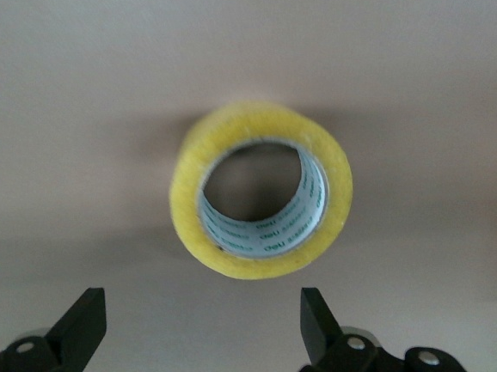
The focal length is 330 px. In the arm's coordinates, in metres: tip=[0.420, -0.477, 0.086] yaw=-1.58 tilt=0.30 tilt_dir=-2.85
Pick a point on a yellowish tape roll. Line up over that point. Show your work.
Yellowish tape roll: pixel (272, 246)
Spot straight below the gripper: (201, 242)
Error right in the image: about 0.048 m
Error up in the image: about -0.016 m
Image right, in the arm's axes = (cos(yaw), sin(yaw)) = (cos(-1.58), sin(-1.58)) = (-0.009, -1.000)
Image up, in the arm's axes = (-sin(yaw), cos(yaw)) = (1.000, -0.009)
Move = error right * image right + error up * image up = 0.048 * (-0.009, -1.000) + (-0.016) * (1.000, -0.009) = (-0.016, -0.048) m
New position = tip + move = (0.420, -0.477) + (-0.016, -0.048) = (0.404, -0.525) m
Length of the move = sqrt((-0.016)^2 + (-0.048)^2) = 0.051 m
Lined up before the move (within 0.02 m)? 0.051 >= 0.02, so no
